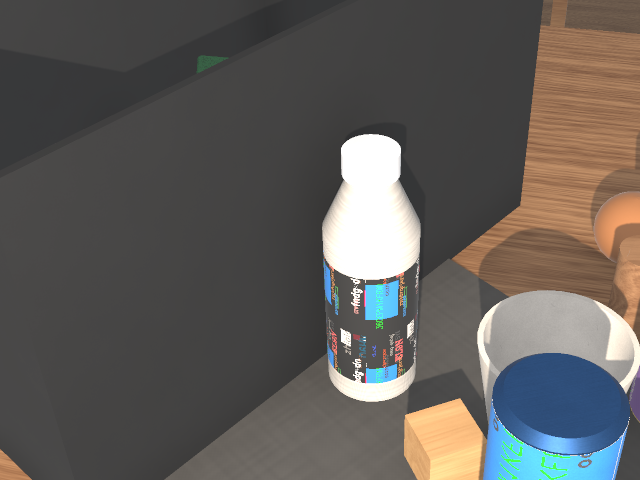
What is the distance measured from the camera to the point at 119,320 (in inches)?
17.38

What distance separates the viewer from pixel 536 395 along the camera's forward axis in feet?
1.240

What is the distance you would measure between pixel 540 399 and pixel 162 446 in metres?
0.217

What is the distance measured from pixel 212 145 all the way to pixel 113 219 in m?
0.058

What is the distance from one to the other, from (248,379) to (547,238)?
0.252m

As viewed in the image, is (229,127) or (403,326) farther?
(403,326)

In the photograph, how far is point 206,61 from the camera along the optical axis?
65.9 cm

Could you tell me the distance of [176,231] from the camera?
44.5 centimetres

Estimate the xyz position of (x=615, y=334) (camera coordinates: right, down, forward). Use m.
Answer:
(0.152, 0.049, 0.497)

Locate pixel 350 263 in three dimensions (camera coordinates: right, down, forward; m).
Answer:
(0.016, 0.012, 0.497)

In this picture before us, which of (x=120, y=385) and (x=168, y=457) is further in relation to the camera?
(x=168, y=457)

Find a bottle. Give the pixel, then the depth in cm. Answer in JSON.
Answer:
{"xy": [371, 273], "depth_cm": 49.7}

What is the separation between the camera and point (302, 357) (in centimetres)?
57.0

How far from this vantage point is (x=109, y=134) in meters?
0.392

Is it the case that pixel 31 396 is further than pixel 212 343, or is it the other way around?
pixel 212 343

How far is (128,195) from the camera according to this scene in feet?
1.357

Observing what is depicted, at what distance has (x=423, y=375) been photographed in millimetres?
571

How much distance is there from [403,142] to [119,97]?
262 mm
